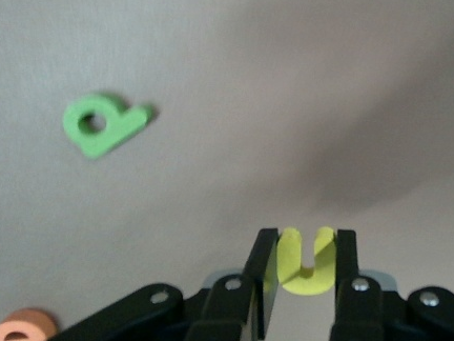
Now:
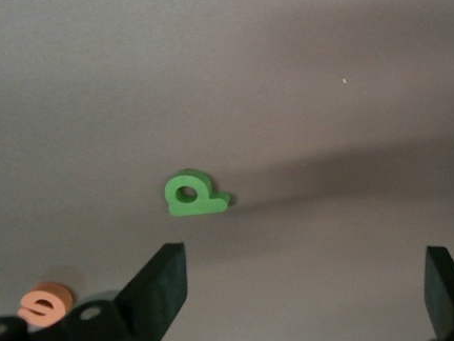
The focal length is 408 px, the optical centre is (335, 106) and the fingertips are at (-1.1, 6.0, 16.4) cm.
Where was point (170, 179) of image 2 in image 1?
[66, 109]
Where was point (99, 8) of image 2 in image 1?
out of view
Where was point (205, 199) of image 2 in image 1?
[117, 120]
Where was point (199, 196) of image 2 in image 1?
[109, 120]
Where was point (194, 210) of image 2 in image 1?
[111, 138]
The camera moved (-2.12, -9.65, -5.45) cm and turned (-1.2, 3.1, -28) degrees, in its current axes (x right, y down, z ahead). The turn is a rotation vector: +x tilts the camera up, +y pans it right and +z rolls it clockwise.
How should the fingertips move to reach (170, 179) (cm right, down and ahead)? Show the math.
Match in image 1: (66, 109)
Lens distortion: small
Corrected for the turn = (66, 109) rotated by (1.2, -3.1, 28) degrees = (67, -36)
Parallax in y = -36 - 179 = -215 px
Pixels from centre = -36 - 106 = -142 px
Depth = (focal length * move down - pixels from centre * move ahead) / parallax = (408 * (-9.65) - (-142) * (-5.45)) / (-215) = (-3937.2 - 773.9) / (-215) = -4711.1 / (-215) = 21.9 cm
Right of the camera = (x - centre x) * depth / focal length = (170 - 335) * 21.9 / 408 = -8.9 cm
Down from the camera = (y - centre y) * depth / focal length = (179 - 106) * 21.9 / 408 = 3.9 cm
From the fingertips = (right, down, depth) - fingertips = (-8.9, 3.9, 21.9) - (-1.1, 6.0, 16.4) = (-7.8, -2.1, 5.5) cm
Would the fingertips close on that exact spot? no
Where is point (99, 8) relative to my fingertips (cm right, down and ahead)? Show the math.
Match in image 1: out of view, so can't triangulate
Depth ≈ 20.1 cm
Right of the camera ≈ -11.8 cm
Down from the camera ≈ -4.9 cm
From the fingertips = (right, down, depth) - fingertips = (-11.8, -4.9, 20.1) - (-1.1, 6.0, 16.4) = (-10.7, -10.9, 3.7) cm
Would the fingertips close on that exact spot? no
